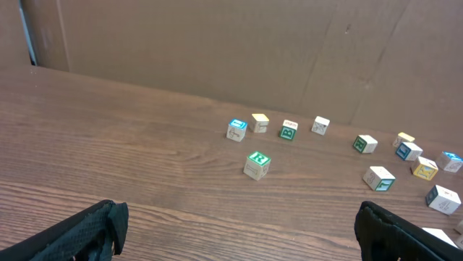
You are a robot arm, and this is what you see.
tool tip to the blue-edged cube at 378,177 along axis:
247 millimetres.
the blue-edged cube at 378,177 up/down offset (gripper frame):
Down by 169 millimetres.
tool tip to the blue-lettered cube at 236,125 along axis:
338 millimetres.
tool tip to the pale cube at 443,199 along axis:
216 millimetres.
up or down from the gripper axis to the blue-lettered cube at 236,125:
Down.
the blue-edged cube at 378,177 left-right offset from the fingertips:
Right by 246 millimetres.
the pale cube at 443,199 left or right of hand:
Right.
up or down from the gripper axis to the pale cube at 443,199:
Down.
